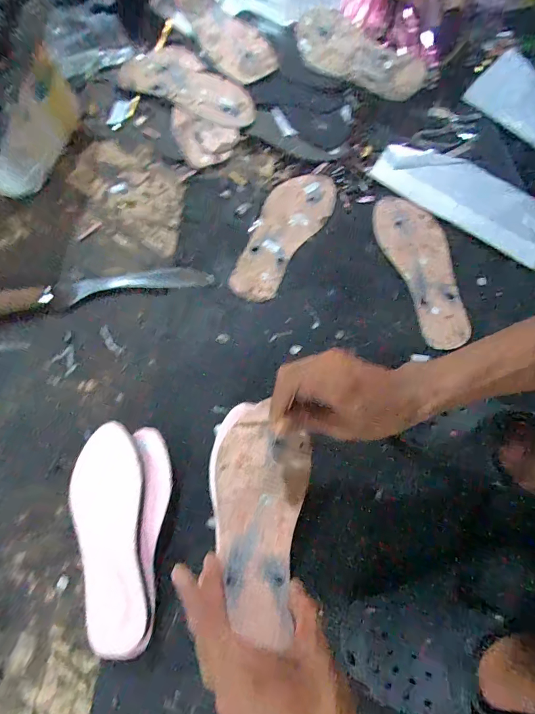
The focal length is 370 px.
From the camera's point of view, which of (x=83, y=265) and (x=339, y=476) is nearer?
(x=339, y=476)

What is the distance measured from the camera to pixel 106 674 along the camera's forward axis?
427 millimetres

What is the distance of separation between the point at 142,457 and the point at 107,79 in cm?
61.9

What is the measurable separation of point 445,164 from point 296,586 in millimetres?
639

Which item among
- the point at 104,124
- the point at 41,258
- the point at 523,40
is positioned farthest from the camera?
the point at 523,40

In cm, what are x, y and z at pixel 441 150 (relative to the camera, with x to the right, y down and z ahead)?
(28.2, -33.5, 60.8)

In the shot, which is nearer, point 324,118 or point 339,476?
point 339,476

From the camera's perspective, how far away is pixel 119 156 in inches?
23.50

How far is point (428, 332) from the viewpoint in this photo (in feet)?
1.761

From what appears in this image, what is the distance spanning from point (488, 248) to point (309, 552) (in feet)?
1.664

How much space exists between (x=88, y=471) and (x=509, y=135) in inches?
32.22

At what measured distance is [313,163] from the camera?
1.962 ft

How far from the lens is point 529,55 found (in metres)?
0.676

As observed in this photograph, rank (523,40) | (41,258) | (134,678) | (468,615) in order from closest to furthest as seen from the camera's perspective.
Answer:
(468,615) < (134,678) < (41,258) < (523,40)

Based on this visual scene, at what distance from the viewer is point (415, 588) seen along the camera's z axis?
0.316m

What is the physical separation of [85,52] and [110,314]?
1.586ft

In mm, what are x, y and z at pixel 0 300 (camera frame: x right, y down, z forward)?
(-373, -78, 522)

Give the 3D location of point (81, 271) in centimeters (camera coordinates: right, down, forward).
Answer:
(-26.7, -12.2, 53.6)

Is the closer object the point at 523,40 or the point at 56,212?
the point at 56,212

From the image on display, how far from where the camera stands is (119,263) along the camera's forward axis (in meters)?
0.541

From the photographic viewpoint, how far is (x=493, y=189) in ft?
1.973

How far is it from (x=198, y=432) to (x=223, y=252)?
256mm

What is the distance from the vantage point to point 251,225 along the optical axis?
0.554 meters
